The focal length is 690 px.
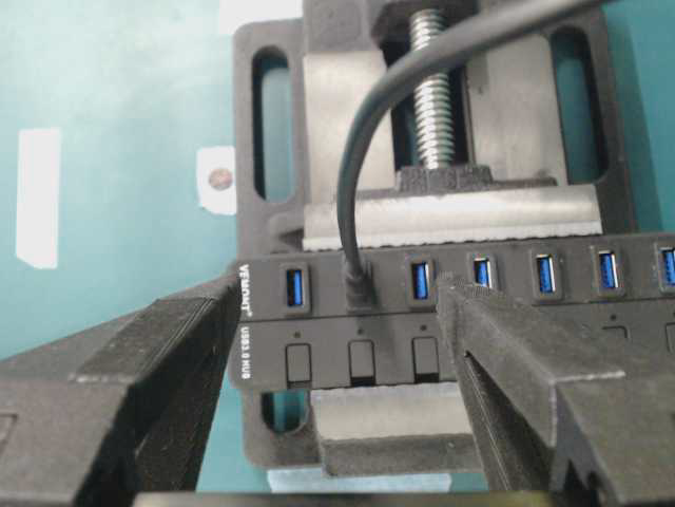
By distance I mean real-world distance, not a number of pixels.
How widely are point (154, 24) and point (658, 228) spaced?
236 millimetres

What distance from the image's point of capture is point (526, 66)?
270 millimetres

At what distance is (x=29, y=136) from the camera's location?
301 millimetres

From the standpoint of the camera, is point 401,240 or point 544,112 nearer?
point 401,240

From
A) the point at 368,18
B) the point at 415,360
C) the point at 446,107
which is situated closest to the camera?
the point at 415,360

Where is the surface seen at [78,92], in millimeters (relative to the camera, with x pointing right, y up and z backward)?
(-114, 76, -305)

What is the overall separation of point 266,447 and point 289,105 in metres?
0.14

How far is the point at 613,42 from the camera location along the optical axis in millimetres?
301

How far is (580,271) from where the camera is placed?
22.6cm

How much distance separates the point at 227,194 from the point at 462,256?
113mm

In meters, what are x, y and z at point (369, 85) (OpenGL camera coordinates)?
(0.014, 0.070, -0.271)

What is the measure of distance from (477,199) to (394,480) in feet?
0.38

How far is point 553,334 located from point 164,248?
210mm

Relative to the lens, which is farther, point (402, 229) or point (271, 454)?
point (271, 454)

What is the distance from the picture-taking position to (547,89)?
0.27 meters

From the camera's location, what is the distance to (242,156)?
0.29 metres

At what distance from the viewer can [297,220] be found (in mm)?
271

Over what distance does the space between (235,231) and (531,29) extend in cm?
23.3

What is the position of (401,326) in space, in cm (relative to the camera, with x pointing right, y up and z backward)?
(2.2, -2.1, -22.5)

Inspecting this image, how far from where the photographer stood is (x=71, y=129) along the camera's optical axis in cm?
30.2

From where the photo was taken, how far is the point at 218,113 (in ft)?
0.99

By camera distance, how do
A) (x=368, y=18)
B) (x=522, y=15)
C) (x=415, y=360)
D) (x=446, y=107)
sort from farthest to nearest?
(x=368, y=18), (x=446, y=107), (x=415, y=360), (x=522, y=15)

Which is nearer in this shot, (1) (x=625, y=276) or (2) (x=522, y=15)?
(2) (x=522, y=15)
